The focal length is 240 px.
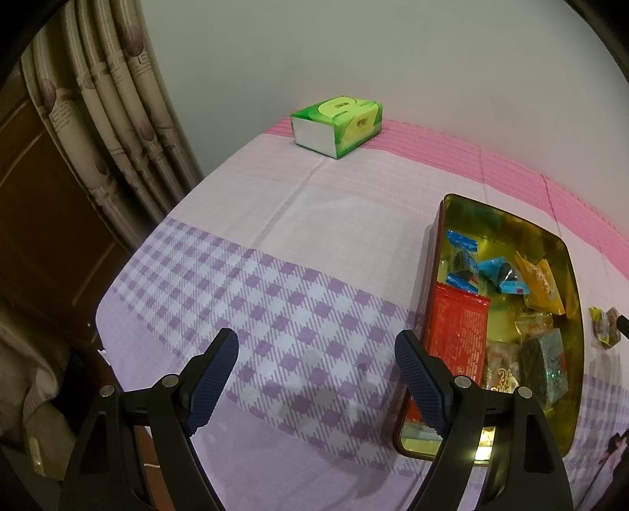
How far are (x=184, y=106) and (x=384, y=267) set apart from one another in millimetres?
842

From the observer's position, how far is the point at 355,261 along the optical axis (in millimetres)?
230

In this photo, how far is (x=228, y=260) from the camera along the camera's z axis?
0.25 meters

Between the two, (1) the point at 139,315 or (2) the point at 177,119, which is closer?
(1) the point at 139,315

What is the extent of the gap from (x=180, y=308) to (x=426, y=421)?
23.5 cm

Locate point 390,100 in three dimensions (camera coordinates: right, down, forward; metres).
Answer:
(0.150, -0.327, 0.382)

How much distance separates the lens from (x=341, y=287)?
21.5cm

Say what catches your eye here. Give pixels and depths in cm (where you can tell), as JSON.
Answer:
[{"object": "green tissue box", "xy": [338, 125], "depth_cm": 29.5}, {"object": "loose packets", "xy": [603, 326]}, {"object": "dark speckled packet", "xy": [546, 366]}, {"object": "red packet", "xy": [457, 330], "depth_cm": 15.3}, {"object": "gold tin", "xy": [433, 256], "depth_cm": 18.7}]

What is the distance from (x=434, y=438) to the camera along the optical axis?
12.3 centimetres

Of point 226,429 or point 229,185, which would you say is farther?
point 229,185

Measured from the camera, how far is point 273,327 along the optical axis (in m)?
0.20

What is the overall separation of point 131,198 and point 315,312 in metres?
0.85

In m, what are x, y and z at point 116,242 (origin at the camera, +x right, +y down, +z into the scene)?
(-0.802, -0.093, 0.728)

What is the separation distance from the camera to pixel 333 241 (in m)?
0.25

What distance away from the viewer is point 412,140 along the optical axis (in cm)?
36.2

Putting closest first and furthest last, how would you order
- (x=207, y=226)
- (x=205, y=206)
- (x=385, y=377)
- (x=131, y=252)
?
(x=385, y=377) < (x=207, y=226) < (x=205, y=206) < (x=131, y=252)

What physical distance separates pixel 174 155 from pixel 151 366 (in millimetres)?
834

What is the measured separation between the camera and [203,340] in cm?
19.8
